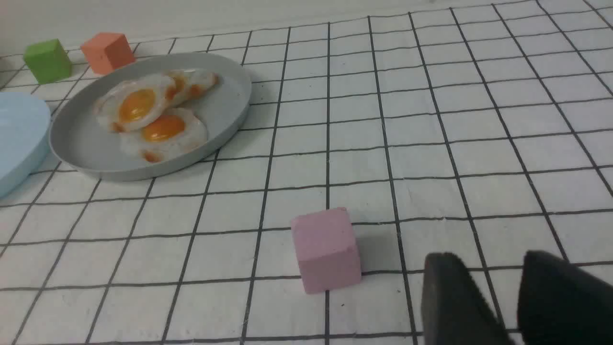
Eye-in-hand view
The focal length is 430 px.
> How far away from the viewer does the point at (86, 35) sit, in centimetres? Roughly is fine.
That's 57 centimetres.
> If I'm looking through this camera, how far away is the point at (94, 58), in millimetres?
Its depth is about 487 millimetres.
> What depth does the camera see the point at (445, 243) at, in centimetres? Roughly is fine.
28 centimetres or so.
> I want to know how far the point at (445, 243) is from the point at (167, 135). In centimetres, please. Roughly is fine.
Straight line: 25 centimetres.
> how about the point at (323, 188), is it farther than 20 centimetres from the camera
yes
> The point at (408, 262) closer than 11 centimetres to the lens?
no
